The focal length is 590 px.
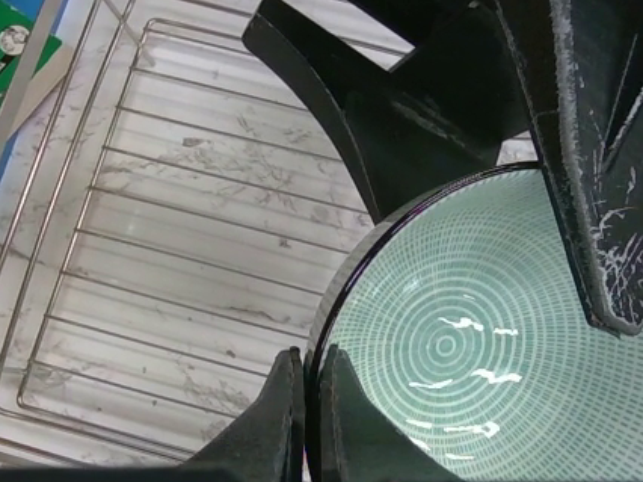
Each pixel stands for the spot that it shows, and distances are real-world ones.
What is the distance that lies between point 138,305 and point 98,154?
11.5 cm

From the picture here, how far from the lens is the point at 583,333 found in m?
0.180

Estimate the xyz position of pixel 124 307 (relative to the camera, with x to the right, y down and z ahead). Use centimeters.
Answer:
(-13.5, 4.6, 40.3)

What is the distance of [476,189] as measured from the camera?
140 millimetres

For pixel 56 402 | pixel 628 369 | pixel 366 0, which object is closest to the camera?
pixel 628 369

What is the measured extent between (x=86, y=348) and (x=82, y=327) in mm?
15

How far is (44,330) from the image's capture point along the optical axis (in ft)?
1.270

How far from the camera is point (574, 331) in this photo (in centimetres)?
18.1

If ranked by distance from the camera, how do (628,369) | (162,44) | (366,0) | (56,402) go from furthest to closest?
1. (162,44)
2. (56,402)
3. (366,0)
4. (628,369)

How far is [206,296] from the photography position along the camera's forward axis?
1.330 ft

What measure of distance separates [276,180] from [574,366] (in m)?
0.281

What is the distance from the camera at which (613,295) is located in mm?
127

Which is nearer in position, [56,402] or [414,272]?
[414,272]

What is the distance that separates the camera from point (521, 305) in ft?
0.609

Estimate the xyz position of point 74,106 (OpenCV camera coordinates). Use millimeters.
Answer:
(-180, -97, 439)

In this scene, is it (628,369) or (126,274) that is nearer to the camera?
(628,369)

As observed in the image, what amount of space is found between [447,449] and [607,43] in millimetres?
123

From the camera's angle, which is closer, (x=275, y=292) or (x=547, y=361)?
(x=547, y=361)

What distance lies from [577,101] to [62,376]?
369mm

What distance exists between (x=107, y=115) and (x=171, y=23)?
0.085m

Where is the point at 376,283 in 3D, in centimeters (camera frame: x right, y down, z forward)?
(1.5, 1.2, 16.5)

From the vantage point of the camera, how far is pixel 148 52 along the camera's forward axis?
1.480ft

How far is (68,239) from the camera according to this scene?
414 millimetres
